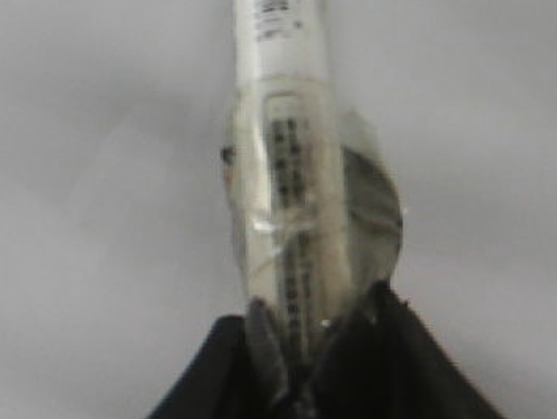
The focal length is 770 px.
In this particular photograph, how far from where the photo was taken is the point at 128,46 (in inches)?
6.96

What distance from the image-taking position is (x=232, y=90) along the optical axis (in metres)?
0.173

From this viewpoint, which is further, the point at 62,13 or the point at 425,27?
the point at 62,13

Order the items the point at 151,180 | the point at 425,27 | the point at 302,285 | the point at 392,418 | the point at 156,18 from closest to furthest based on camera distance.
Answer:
1. the point at 392,418
2. the point at 302,285
3. the point at 425,27
4. the point at 156,18
5. the point at 151,180

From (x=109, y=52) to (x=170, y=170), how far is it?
0.033 metres

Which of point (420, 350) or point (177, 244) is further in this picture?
point (177, 244)

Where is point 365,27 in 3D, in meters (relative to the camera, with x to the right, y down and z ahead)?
(0.018, -0.037, 0.154)

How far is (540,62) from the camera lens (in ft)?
0.475

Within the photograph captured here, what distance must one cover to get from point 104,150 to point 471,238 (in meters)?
0.093

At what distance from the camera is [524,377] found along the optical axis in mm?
191

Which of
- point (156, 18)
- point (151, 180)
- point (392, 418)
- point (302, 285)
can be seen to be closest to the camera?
point (392, 418)

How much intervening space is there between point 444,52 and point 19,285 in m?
0.153

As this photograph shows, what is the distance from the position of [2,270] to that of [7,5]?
0.293 feet

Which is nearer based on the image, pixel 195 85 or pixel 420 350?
pixel 420 350

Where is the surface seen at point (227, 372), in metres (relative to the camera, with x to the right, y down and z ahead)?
(-0.006, 0.020, 0.097)

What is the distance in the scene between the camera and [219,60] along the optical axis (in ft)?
0.560

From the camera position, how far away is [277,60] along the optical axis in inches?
4.38

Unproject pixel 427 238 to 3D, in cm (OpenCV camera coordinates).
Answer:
(3.4, 0.7, 17.8)

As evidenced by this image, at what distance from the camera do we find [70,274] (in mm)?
230

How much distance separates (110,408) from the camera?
26.2 centimetres

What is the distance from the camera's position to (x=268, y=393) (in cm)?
9.2

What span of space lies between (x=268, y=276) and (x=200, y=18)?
0.257 feet

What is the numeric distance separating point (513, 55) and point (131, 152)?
0.096m
